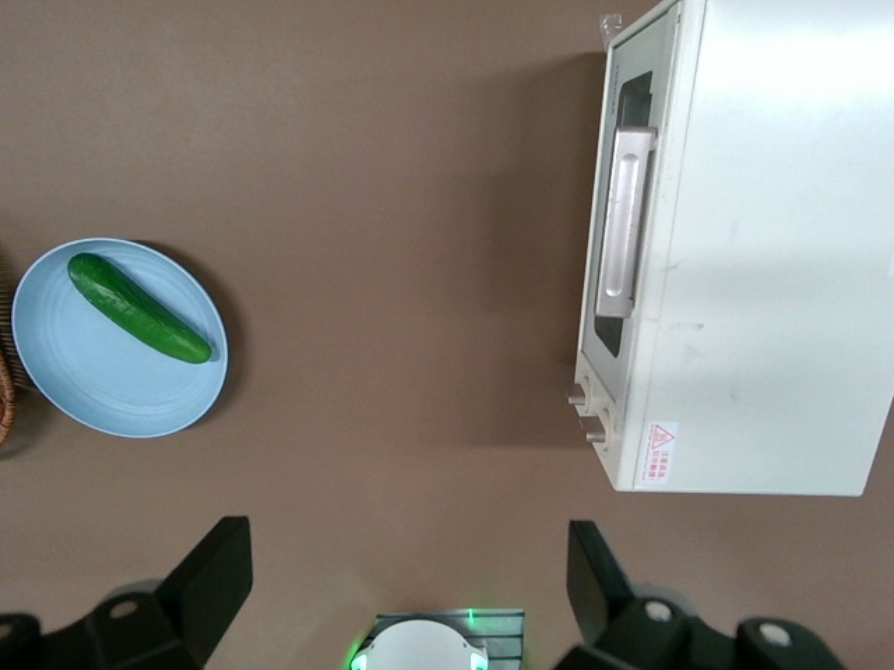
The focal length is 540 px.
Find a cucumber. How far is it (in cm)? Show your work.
Pixel: (101, 282)
Opposite edges: (123, 328), (150, 296)
Span in pixels = √((150 − 123)² + (328 − 296)²) = 42 px
Physical span ≈ 4.2 cm
Depth = focal length × physical span / span in pixels = 540 × 4.2 / 42 = 54.0 cm
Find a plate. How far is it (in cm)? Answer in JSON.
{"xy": [126, 390], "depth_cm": 61.0}
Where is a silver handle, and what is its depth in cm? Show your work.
Pixel: (634, 143)
Opposite edges: (610, 315), (636, 127)
Span in pixels = √((636 − 610)² + (315 − 127)²) = 190 px
Physical span ≈ 13.2 cm
Depth = focal length × physical span / span in pixels = 540 × 13.2 / 190 = 37.5 cm
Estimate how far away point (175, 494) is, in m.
0.661
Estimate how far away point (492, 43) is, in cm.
51.4
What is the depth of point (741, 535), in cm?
69.2
